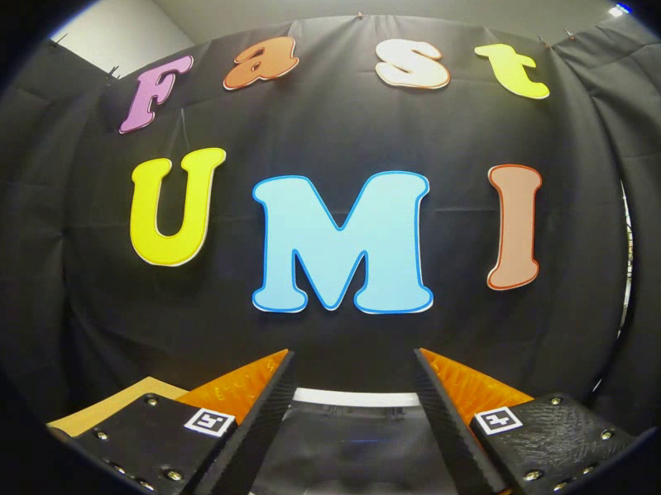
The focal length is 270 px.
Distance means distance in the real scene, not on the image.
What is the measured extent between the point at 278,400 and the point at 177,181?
60.0cm

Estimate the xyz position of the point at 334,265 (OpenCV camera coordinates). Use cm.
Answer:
(0.7, 3.7, 47.1)

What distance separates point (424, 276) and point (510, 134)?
0.42 metres

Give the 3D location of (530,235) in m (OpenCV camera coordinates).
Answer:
(0.427, -0.028, 0.447)

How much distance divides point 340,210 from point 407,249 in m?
0.14

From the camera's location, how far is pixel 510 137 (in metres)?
0.44

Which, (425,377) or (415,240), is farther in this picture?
(415,240)

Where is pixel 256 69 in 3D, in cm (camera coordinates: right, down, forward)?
(-20.9, -52.8, 52.8)

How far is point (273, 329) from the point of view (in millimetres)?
510

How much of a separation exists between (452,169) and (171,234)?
24.39 inches

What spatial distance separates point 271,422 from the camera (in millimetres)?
92

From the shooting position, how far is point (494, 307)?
0.47 metres

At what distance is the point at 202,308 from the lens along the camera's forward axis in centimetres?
53.3

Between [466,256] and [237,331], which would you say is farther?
[237,331]

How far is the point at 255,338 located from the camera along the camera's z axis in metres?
0.52

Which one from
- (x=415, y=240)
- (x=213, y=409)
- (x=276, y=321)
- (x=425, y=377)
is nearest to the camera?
(x=213, y=409)

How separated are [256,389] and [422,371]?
85mm

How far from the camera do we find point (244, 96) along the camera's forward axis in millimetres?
525

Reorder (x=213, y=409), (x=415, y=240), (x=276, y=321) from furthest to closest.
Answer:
1. (x=276, y=321)
2. (x=415, y=240)
3. (x=213, y=409)

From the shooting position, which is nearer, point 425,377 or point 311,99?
point 425,377

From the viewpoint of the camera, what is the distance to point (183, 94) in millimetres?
554

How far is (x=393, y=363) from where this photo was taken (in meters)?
0.49

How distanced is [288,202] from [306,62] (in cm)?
43.2
